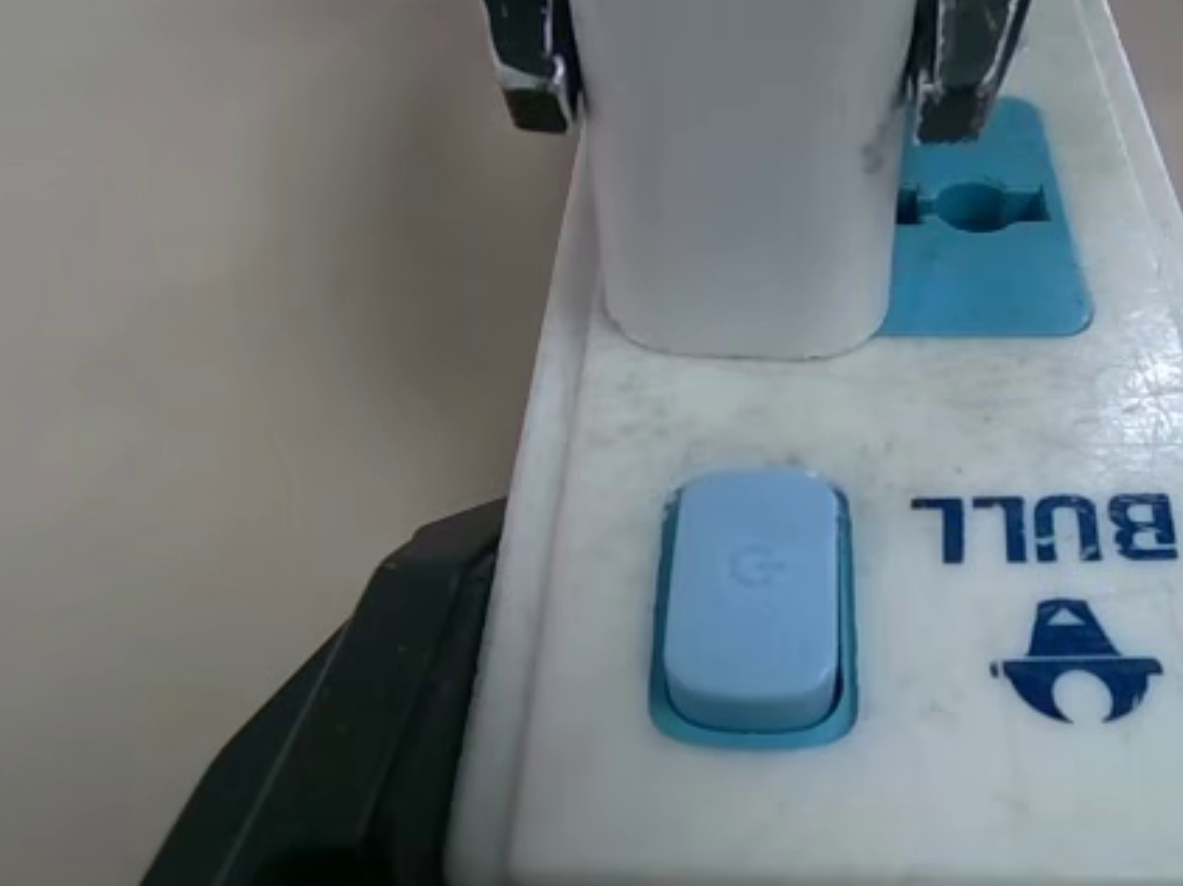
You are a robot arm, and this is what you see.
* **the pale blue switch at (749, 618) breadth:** 0.011 metres
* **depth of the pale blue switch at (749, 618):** 0.069 metres
